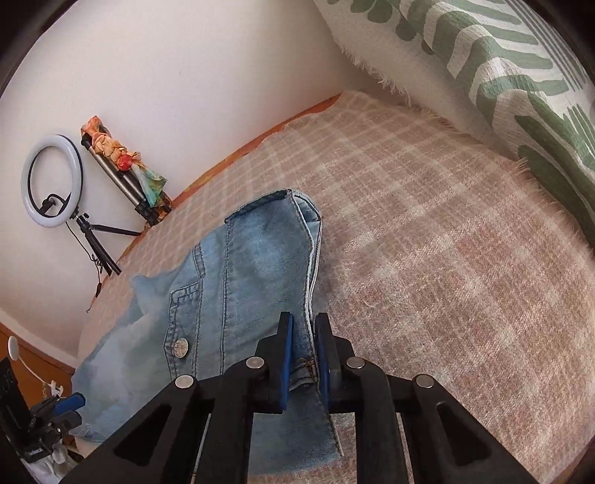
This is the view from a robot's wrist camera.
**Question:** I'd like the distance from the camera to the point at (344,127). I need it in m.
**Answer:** 0.291 metres

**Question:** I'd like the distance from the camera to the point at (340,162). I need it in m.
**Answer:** 0.246 metres

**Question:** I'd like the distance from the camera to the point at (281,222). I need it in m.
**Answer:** 0.181 metres

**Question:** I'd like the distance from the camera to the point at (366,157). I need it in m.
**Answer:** 0.229 metres

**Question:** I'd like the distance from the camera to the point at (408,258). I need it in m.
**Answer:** 0.148 metres

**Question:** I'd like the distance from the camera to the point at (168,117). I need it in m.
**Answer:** 0.362 metres

